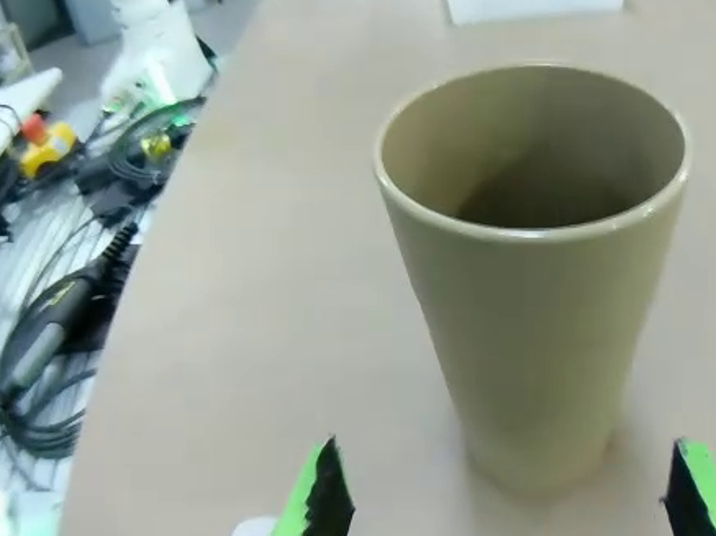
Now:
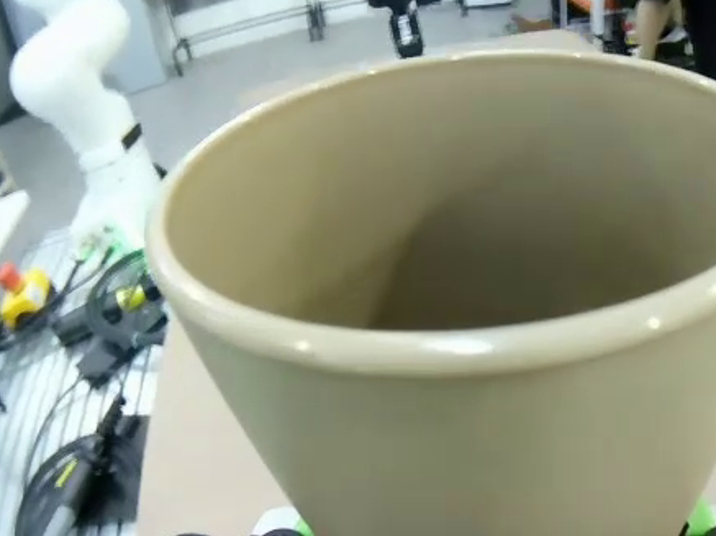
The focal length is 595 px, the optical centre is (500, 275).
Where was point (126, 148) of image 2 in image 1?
[169, 2]
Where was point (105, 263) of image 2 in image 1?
[134, 115]
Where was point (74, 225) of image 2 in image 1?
[107, 81]
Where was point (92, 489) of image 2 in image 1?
[88, 311]
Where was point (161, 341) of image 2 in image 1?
hidden
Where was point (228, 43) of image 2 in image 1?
out of view
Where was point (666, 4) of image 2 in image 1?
out of view
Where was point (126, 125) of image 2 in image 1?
out of view
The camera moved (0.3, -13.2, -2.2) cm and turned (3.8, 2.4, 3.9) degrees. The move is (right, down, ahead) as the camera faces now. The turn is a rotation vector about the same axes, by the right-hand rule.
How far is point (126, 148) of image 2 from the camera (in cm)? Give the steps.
Match in image 1: (169, 2)
Lens distortion: too large to triangulate
Depth by eye ≈ 73.5 cm
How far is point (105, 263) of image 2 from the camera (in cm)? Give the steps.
Match in image 1: (134, 115)
Lens distortion: too large to triangulate
Depth by eye ≈ 76.3 cm
